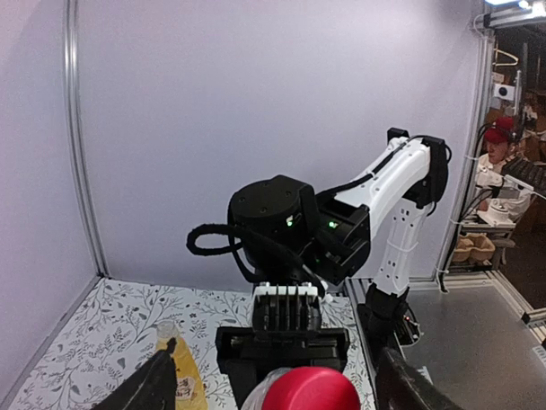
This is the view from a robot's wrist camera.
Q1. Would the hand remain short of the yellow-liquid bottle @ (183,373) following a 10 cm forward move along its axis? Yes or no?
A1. yes

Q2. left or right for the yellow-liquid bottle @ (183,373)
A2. left

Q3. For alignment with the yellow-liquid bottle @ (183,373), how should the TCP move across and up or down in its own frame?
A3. left by 13.1 cm / down by 28.3 cm

